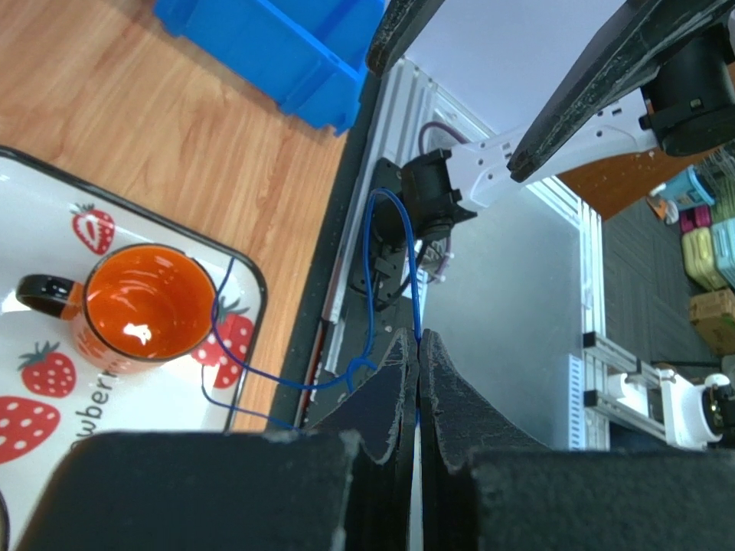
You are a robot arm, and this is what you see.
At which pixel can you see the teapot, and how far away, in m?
I can't answer that: there isn't a teapot in the photo.

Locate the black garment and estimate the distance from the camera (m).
No black garment in view, so I can't say.

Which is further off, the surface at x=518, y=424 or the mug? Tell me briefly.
The surface at x=518, y=424, I'd say.

